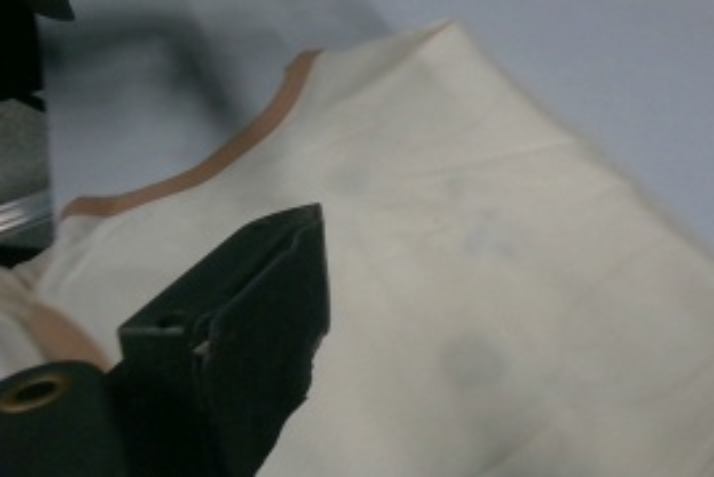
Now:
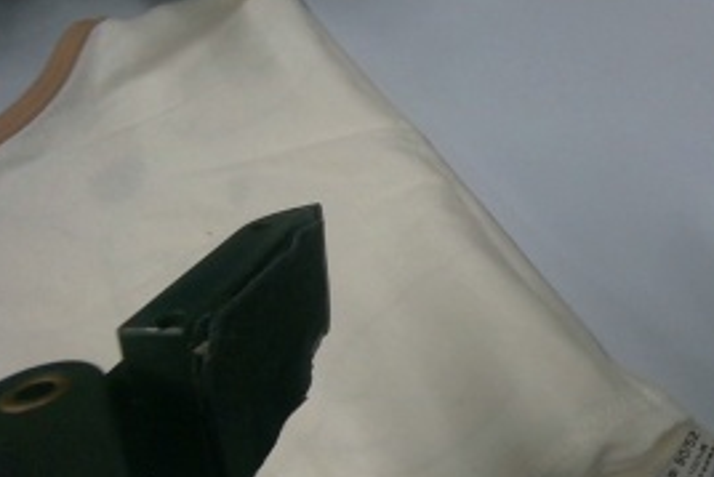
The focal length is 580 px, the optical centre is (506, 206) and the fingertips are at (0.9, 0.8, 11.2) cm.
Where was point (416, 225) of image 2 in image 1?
[617, 217]
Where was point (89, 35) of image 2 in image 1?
[312, 64]
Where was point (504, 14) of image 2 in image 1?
[655, 56]
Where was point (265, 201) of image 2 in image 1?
[478, 198]
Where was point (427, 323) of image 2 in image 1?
[639, 292]
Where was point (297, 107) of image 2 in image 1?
[491, 125]
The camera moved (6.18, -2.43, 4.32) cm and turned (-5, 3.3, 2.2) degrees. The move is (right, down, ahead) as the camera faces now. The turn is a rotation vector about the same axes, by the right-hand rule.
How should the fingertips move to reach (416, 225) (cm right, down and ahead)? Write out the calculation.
Match in image 1: (617, 217)
Lens distortion: small
With the camera's turn undone = (617, 217) rotated by (5, -3.3, -2.2) degrees = (582, 163)
Disparity in x = 582 - 416 = 166 px
Pixels from centre = 582 - 506 = 76 px
Depth = (focal length × move right - pixels from centre × move ahead) / disparity = (580 × 6.18 - 76 × 4.32) / 166 = (3584.4 - 328.32) / 166 = 3256.08 / 166 = 19.6 cm
Right of the camera = (x - centre x) × depth / focal length = (416 - 506) × 19.6 / 580 = -3.0 cm
Down from the camera = (y - centre y) × depth / focal length = (225 - 206) × 19.6 / 580 = 0.6 cm
Offset = (right, down, depth) - fingertips = (-3.0, 0.6, 19.6) - (0.9, 0.8, 11.2) = (-3.9, -0.2, 8.4) cm
If I closed now, would that point be between the fingertips? no
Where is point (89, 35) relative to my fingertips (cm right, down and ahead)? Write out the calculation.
Match in image 1: (312, 64)
Lens distortion: small
With the camera's turn undone = (312, 64) rotated by (5, -3.3, -2.2) degrees = (262, 14)
Disparity in x = 262 - 89 = 173 px
Pixels from centre = 262 - 506 = -244 px
Depth = (focal length × move right - pixels from centre × move ahead) / disparity = (580 × 6.18 - (-244) × 4.32) / 173 = (3584.4 - (-1054.08)) / 173 = 4638.48 / 173 = 26.8 cm
Right of the camera ≈ -19.5 cm
Down from the camera ≈ -8.0 cm
Offset = (right, down, depth) - fingertips = (-19.5, -8.0, 26.8) - (0.9, 0.8, 11.2) = (-20.4, -8.8, 15.6) cm
If I closed now, would that point be between the fingertips? no
